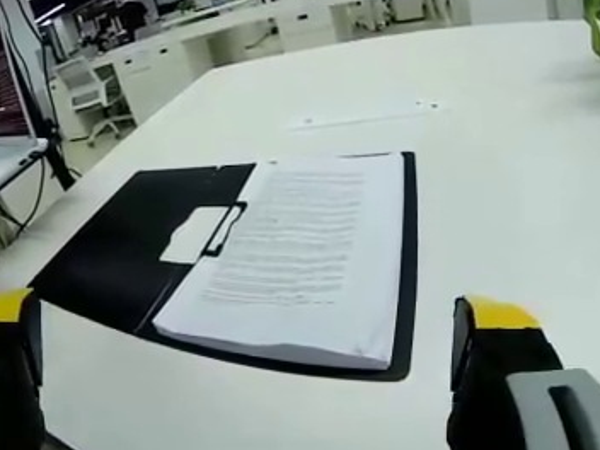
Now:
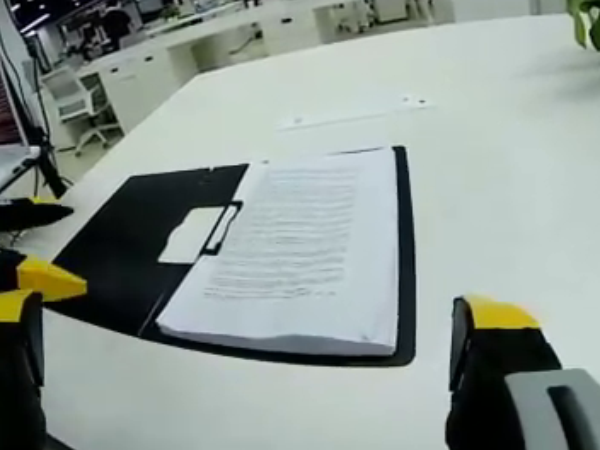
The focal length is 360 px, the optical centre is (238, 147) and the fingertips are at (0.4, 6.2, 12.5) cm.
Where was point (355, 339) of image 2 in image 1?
[349, 352]
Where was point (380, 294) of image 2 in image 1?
[380, 304]
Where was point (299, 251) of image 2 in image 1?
[300, 257]
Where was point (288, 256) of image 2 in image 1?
[290, 262]
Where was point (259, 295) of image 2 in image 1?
[258, 301]
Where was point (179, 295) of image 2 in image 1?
[178, 296]
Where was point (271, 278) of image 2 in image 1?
[271, 284]
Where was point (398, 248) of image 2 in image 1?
[400, 257]
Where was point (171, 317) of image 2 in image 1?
[168, 319]
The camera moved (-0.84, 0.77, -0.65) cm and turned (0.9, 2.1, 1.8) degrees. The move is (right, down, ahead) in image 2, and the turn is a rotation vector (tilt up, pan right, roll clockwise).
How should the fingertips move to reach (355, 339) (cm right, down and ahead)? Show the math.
Match in image 1: (349, 352)
Lens distortion: too large to triangulate
Depth by eye ≈ 23.2 cm
Right of the camera ≈ 8.7 cm
Down from the camera ≈ 14.3 cm
Offset = (right, down, depth) - fingertips = (8.7, 14.3, 23.2) - (0.4, 6.2, 12.5) = (8.3, 8.1, 10.7) cm
Would the fingertips close on that exact spot? no
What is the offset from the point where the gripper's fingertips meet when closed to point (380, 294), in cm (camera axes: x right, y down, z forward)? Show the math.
Match in image 1: (380, 304)
Lens distortion: too large to triangulate
Depth by eye ≈ 26.2 cm
Right of the camera ≈ 11.6 cm
Down from the camera ≈ 12.0 cm
Offset = (right, down, depth) - fingertips = (11.6, 12.0, 26.2) - (0.4, 6.2, 12.5) = (11.2, 5.8, 13.7) cm
Would the fingertips close on that exact spot? no
